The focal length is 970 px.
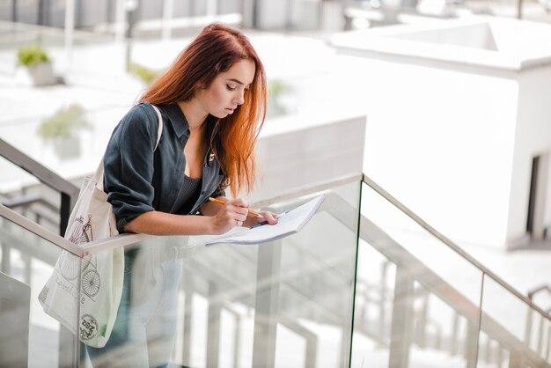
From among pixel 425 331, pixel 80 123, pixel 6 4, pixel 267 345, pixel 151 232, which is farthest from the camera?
pixel 6 4

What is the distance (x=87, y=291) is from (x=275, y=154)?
11571mm

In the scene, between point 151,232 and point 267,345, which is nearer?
point 151,232

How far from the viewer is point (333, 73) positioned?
46.5 ft

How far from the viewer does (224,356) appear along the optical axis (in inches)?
135

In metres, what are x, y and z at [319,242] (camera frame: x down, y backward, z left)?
(0.22, -3.65, -0.16)

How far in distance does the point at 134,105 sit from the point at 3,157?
1668 mm

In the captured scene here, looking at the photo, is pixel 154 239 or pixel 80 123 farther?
pixel 80 123

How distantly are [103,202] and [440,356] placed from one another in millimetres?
3141

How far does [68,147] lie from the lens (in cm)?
1258

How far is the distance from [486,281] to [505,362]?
130 centimetres

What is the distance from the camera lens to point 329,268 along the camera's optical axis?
146 inches

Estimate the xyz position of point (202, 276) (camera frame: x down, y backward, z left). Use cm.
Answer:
(30, -314, 24)

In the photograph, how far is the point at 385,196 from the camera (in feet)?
12.4

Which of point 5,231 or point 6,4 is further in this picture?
point 6,4

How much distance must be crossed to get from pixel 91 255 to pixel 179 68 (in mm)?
609

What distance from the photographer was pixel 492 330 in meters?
5.75

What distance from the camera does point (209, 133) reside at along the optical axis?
3037mm

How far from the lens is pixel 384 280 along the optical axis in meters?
4.58

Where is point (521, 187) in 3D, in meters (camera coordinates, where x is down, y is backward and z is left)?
(0.04, -13.61, -3.44)

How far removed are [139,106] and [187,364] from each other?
98cm

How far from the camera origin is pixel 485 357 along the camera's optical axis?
5.79 metres

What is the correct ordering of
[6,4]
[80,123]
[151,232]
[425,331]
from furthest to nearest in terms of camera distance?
1. [6,4]
2. [80,123]
3. [425,331]
4. [151,232]
